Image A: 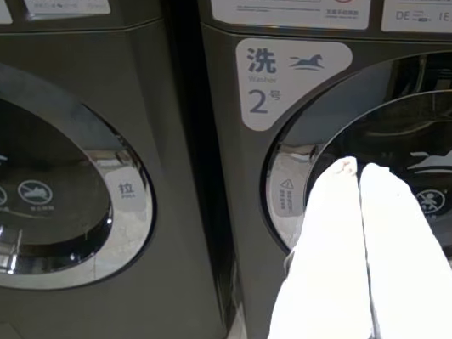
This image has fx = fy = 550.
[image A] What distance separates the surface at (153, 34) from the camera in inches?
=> I'd estimate 30.5 inches.
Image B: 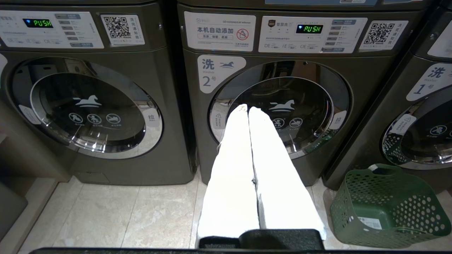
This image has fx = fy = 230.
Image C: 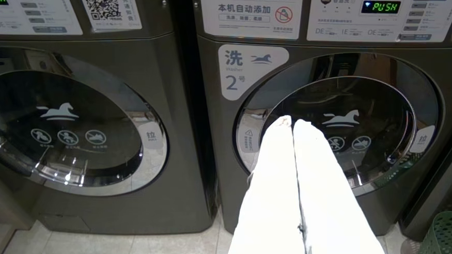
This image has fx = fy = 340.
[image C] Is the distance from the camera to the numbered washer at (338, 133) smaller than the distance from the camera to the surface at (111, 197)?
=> yep
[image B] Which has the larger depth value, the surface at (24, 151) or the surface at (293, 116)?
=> It's the surface at (24, 151).
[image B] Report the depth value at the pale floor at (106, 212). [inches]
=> Roughly 49.6 inches.
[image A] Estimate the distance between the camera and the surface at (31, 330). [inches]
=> The depth is 52.1 inches.
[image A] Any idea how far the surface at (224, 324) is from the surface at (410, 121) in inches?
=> They're about 28.5 inches apart.
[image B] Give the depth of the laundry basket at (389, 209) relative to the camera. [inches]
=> Its depth is about 48.0 inches.
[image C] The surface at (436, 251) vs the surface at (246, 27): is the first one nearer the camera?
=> nope
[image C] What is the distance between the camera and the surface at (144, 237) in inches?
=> Close to 53.9 inches.
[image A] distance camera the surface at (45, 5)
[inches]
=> I'd estimate 29.1 inches.
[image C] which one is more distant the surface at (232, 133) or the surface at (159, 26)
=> I'd go with the surface at (232, 133).
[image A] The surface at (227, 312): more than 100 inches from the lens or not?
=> nope
